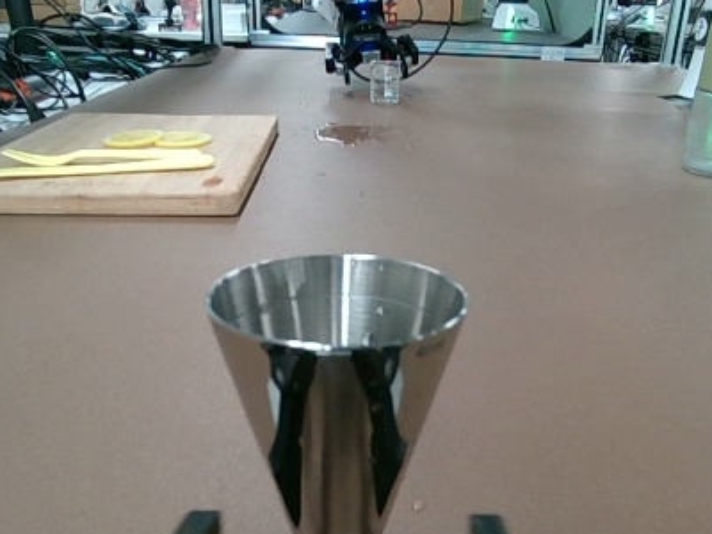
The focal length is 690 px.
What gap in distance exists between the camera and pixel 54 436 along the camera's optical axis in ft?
0.896

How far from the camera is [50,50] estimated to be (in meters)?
1.244

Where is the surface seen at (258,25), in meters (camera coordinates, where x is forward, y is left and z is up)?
(2.477, 0.341, 0.854)

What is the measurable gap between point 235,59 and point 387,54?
25.30 inches

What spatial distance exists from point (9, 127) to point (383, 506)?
0.850 meters

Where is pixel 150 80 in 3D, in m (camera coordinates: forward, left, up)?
(1.232, 0.359, 0.326)

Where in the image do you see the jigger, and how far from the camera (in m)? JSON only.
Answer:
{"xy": [339, 456], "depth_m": 0.117}

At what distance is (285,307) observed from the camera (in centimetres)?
14.7

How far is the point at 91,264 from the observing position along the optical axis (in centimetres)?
43.9

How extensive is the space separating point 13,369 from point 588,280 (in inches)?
12.76

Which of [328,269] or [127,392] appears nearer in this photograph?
[328,269]

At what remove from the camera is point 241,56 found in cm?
169.1

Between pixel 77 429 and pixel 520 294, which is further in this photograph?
pixel 520 294

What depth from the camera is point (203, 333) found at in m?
0.354

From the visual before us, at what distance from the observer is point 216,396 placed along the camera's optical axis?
0.301 m

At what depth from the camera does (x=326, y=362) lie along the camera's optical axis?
10.9 cm

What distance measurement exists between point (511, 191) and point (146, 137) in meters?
0.352
